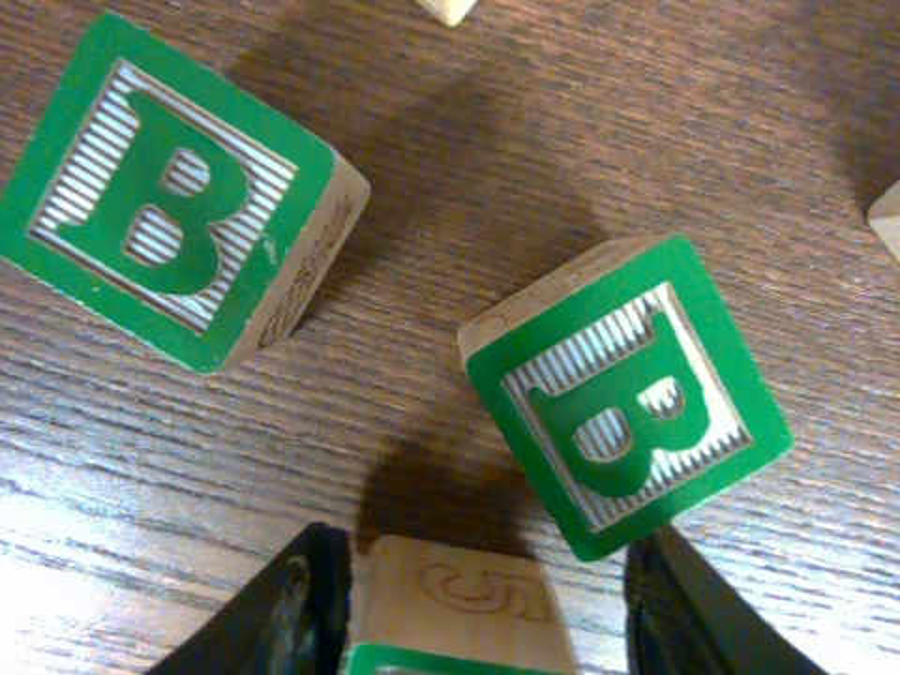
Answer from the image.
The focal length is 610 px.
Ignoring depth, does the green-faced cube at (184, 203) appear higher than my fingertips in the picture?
Yes.

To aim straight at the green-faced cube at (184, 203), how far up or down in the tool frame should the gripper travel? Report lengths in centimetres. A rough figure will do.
A correction of 6 cm up.

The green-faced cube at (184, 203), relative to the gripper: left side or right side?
Left for the green-faced cube at (184, 203).

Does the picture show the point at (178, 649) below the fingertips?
Yes.

